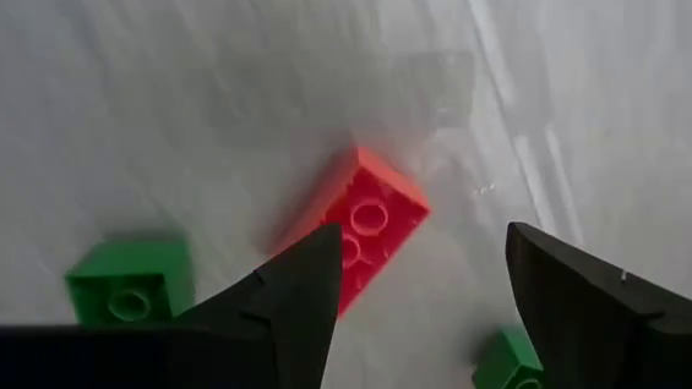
Q1. tool tip to the small green block near (129, 279), distance please
A1. ~107 mm

Q2. Relative to the gripper, how far over to the left or right is the red block near (360, 224)?
A2. left by 20 mm

Q3. After a 54 mm push forward along its pointing axis, is the end effector still shy of the red block near (360, 224)? Reply YES or NO.
A3. NO

